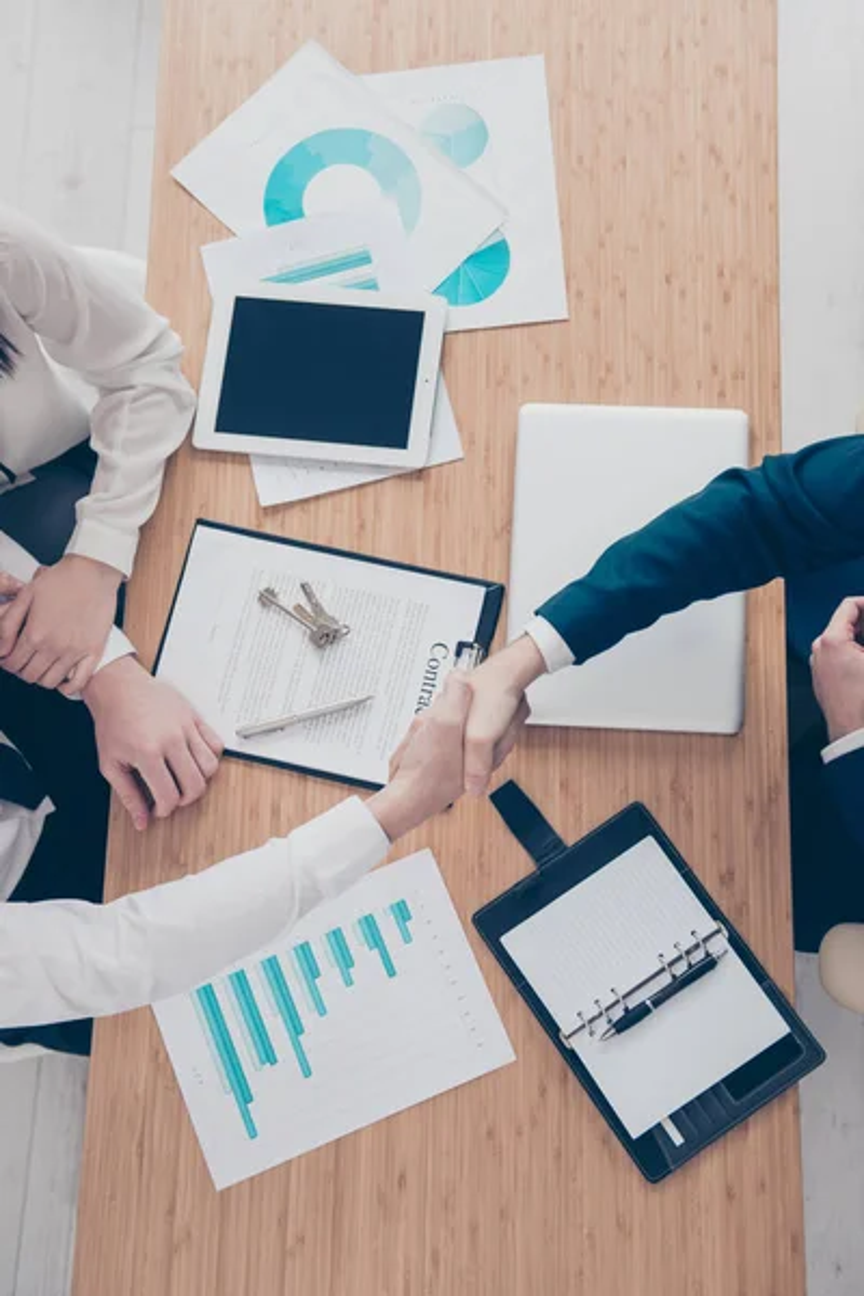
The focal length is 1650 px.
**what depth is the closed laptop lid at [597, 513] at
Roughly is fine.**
It's about 1.6 m away.

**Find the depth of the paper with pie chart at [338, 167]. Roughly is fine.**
Depth: 1.7 m.

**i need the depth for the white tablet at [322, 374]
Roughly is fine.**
It's roughly 1.7 m from the lens.

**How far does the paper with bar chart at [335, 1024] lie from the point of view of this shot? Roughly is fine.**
Around 1.6 m.

